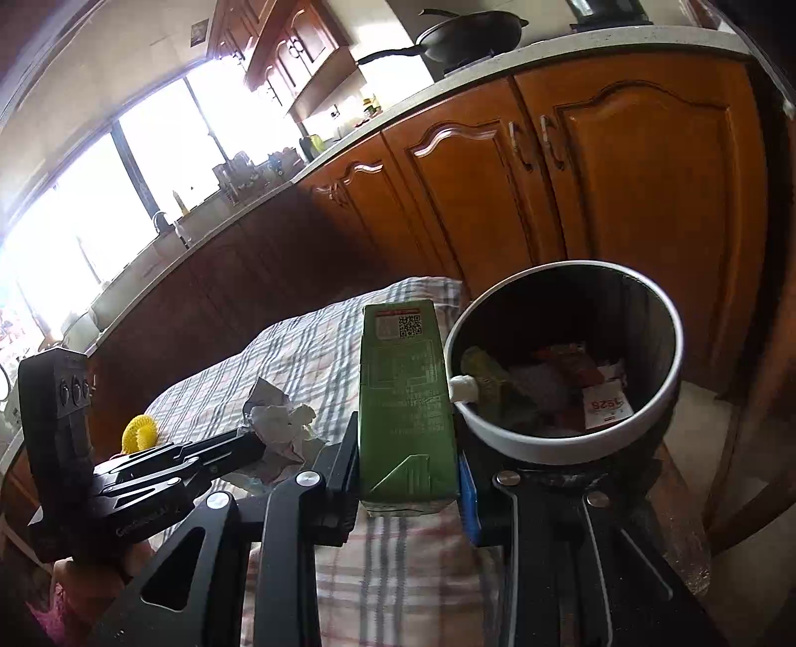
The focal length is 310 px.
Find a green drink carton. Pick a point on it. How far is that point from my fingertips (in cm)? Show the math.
Where the fingertips would meet: pixel (407, 426), depth ~ 12.9 cm
Green drink carton: pixel (406, 398), depth ~ 10.8 cm
Forward = object depth - fingertip depth = 10.8 - 12.9 = -2.1 cm
Right of the fingertips ~ -0.1 cm
Down from the fingertips ~ -1.6 cm
Distance = sqrt(forward**2 + right**2 + down**2) = sqrt((-2.1)**2 + (-0.1)**2 + (-1.6)**2) = 2.6 cm
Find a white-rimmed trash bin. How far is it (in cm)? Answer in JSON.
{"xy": [562, 448], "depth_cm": 15.4}
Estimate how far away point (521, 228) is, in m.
0.653
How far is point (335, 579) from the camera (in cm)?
15.6
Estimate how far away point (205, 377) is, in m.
0.553
